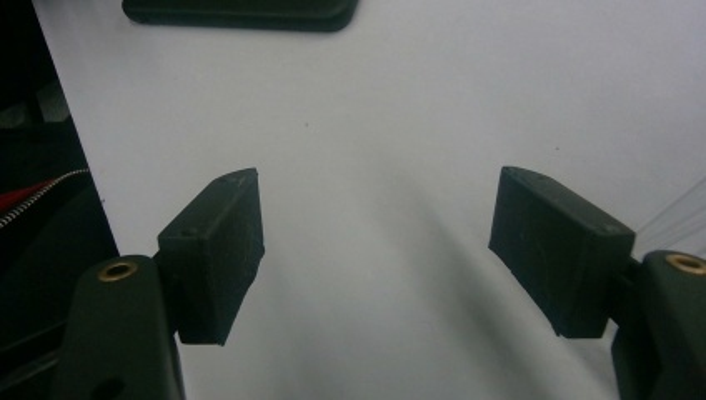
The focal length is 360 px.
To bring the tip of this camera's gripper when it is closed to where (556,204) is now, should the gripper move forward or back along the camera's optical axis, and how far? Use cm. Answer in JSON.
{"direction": "back", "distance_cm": 3.4}

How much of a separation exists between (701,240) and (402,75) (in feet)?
0.431

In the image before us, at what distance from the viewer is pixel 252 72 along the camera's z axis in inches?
7.94

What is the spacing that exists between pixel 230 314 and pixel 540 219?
0.073 m

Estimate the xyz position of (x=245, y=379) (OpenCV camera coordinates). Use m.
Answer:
(-0.042, 0.070, 0.141)

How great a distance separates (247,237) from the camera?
89 millimetres

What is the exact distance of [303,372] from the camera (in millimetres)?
137

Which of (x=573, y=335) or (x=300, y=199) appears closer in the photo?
(x=573, y=335)

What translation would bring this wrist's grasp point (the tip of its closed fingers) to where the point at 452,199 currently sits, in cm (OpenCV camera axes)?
(3.2, -0.7, 3.6)

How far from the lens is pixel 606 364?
4.56 inches

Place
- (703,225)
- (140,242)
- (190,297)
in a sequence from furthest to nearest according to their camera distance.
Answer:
(140,242)
(703,225)
(190,297)

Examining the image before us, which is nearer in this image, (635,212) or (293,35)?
(635,212)

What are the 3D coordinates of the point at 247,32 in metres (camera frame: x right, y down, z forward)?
(-0.063, -0.100, 0.215)

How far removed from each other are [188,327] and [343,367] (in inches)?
3.07

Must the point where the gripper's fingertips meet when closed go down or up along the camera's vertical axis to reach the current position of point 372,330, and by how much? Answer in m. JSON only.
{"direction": "down", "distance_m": 0.043}

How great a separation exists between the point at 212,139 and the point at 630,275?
18.2cm

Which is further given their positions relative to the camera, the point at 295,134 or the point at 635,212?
the point at 295,134

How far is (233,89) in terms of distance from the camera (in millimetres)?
200

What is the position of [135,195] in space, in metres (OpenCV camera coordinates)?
(-0.114, -0.002, 0.189)

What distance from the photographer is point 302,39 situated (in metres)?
0.202

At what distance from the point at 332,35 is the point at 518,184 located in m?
0.146

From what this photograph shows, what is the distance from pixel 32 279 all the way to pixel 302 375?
143mm

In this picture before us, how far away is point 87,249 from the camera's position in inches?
7.19

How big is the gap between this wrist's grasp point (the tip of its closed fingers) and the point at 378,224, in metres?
0.040

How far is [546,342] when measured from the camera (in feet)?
0.400

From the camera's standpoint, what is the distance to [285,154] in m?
0.176

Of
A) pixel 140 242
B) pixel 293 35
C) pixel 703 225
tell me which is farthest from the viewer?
pixel 293 35
